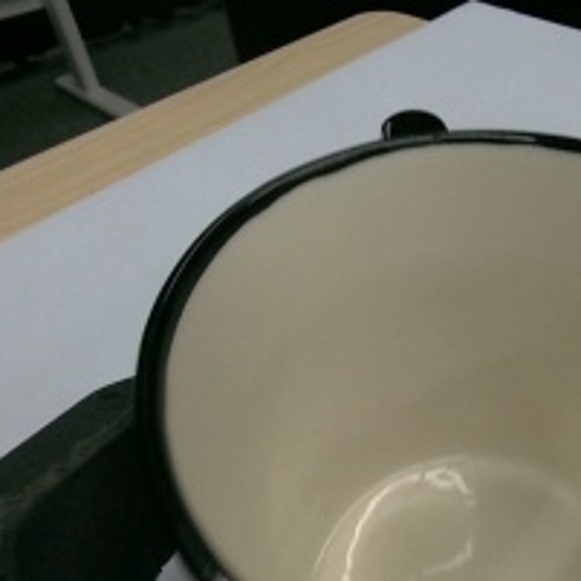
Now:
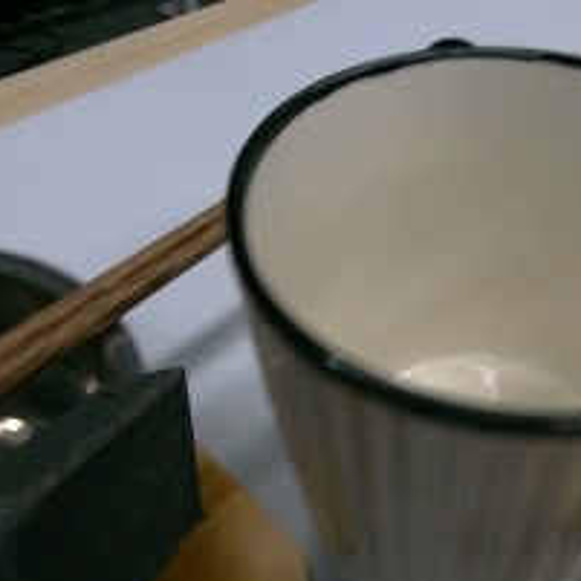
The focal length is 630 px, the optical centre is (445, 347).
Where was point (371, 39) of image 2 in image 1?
[77, 318]
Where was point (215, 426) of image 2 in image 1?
out of view
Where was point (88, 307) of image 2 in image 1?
out of view
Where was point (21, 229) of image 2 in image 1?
out of view
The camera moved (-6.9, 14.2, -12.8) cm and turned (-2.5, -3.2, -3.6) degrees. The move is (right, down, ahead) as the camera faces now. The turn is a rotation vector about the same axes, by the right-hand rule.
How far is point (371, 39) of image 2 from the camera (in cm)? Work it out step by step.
In image 1: (77, 318)
Lens distortion: small
Corrected for the turn = (77, 318) rotated by (2.5, 3.2, 3.6) degrees = (125, 270)
Parallax in x = 125 - 371 = -246 px
Pixels from centre = 125 - 445 = -320 px
Depth = (focal length * move right - pixels from centre * move ahead) / parallax = (630 * (-6.9) - (-320) * (-12.8)) / (-246) = (-4347 - 4096) / (-246) = -8443 / (-246) = 34.3 cm
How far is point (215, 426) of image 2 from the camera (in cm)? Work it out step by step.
In image 1: out of view, so can't triangulate
Estimated depth: about 17.8 cm
